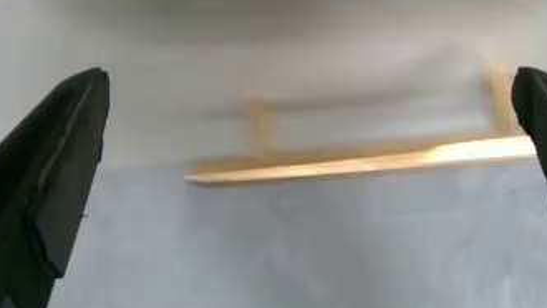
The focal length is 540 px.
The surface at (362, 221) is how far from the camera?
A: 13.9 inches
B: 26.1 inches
B
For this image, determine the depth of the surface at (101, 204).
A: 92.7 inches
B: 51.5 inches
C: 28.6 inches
C
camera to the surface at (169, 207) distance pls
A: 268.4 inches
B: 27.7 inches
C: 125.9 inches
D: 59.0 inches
B
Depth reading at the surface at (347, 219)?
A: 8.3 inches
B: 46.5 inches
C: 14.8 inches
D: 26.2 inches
D
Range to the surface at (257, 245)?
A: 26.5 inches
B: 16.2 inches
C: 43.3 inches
A
